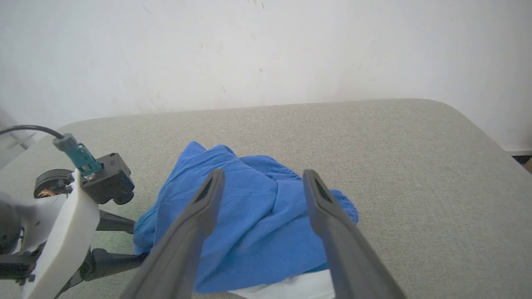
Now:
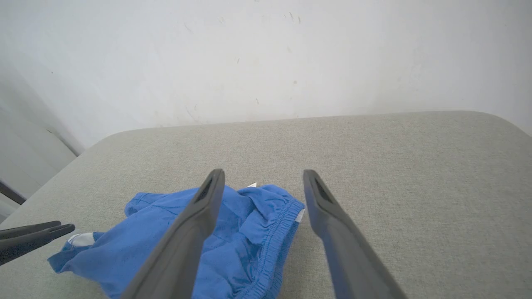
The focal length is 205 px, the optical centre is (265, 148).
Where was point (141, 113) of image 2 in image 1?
[98, 102]
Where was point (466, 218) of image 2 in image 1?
[410, 191]
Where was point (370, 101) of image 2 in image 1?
[333, 90]
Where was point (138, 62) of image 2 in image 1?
[92, 45]
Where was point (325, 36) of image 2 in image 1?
[289, 23]
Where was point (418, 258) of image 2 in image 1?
[366, 228]
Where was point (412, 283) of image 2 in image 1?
hidden
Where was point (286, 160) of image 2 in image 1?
[250, 145]
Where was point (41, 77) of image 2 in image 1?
out of view
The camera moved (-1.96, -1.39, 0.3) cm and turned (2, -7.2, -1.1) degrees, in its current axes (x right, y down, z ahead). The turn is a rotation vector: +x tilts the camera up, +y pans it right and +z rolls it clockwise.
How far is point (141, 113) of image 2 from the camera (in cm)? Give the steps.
Same point in image 1: (98, 102)
Lens distortion: small
Corrected for the turn = (98, 102) rotated by (-2, 7.2, 1.1) degrees = (139, 110)
Disparity in y = 110 - 113 = -3 px, too small to triangulate
Depth ≈ 79.4 cm
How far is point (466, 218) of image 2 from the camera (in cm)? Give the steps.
Same point in image 1: (410, 191)
Lens distortion: too large to triangulate
Depth ≈ 23.1 cm
